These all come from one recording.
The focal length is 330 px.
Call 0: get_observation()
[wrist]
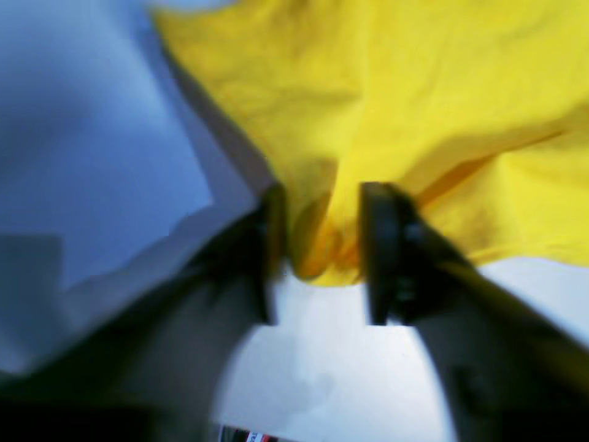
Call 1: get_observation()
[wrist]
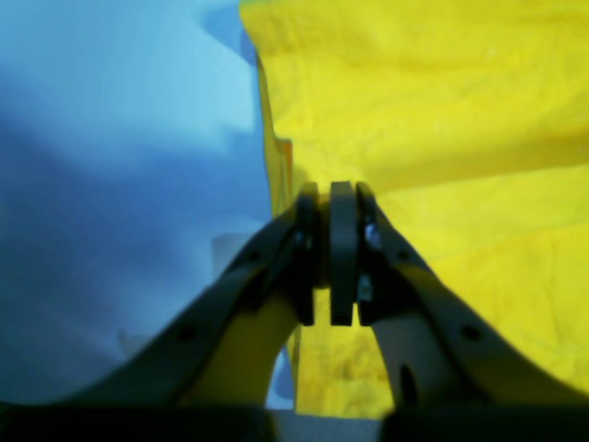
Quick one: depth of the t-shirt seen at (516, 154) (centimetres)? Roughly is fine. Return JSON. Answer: {"answer_cm": 15}
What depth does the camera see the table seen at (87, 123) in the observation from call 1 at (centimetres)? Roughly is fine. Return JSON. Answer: {"answer_cm": 20}
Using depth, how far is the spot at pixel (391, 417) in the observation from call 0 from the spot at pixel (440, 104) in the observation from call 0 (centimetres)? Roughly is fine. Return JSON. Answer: {"answer_cm": 15}
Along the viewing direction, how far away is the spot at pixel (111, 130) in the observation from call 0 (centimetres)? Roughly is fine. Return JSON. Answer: {"answer_cm": 12}
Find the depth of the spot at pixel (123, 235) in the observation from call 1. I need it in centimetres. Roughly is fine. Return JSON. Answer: {"answer_cm": 21}
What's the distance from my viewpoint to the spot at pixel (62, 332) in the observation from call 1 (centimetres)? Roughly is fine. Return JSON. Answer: {"answer_cm": 24}
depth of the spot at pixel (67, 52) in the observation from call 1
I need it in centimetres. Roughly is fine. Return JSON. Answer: {"answer_cm": 19}
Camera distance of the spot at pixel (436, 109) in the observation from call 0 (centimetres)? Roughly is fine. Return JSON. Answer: {"answer_cm": 13}
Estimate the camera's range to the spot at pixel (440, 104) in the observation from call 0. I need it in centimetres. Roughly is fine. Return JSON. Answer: {"answer_cm": 13}
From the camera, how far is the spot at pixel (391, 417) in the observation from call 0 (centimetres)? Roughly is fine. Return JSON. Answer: {"answer_cm": 16}
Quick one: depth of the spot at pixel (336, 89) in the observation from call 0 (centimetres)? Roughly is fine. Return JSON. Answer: {"answer_cm": 12}
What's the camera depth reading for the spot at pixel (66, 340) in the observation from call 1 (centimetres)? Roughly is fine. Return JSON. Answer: {"answer_cm": 24}
